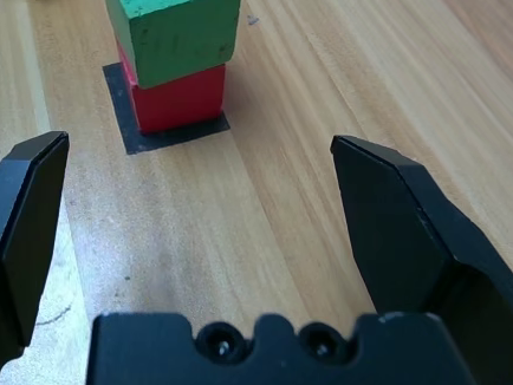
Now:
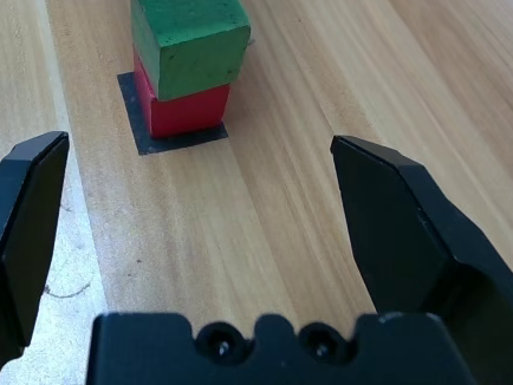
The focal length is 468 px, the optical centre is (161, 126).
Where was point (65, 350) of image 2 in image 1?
out of view
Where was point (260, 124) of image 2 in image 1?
[267, 112]
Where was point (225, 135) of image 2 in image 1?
[226, 127]
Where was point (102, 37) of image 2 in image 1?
[86, 26]
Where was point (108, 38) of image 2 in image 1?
[92, 27]
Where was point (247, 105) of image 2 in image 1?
[252, 92]
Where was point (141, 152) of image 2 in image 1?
[129, 152]
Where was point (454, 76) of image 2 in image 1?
[497, 44]
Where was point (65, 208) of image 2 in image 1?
hidden
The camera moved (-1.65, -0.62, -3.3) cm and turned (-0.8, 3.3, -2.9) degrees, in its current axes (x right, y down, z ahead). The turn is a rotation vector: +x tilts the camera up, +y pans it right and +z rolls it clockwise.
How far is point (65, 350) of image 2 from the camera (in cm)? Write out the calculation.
In image 1: out of view, so can't triangulate
Estimated depth ≈ 19.5 cm
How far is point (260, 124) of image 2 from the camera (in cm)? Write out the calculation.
In image 1: (267, 112)
Lens distortion: small
Without the rotation = (267, 112) rotated by (0.8, -3.3, 2.9) degrees = (240, 110)
Disparity in x = 240 - 260 = -20 px
Pixels from centre = 240 - 161 = 79 px
Depth = (focal length · move right - pixels from centre · move ahead) / disparity = (468 · (-1.65) - 79 · (-3.3)) / (-20) = (-772.2 - (-260.7)) / (-20) = -511.5 / (-20) = 25.6 cm
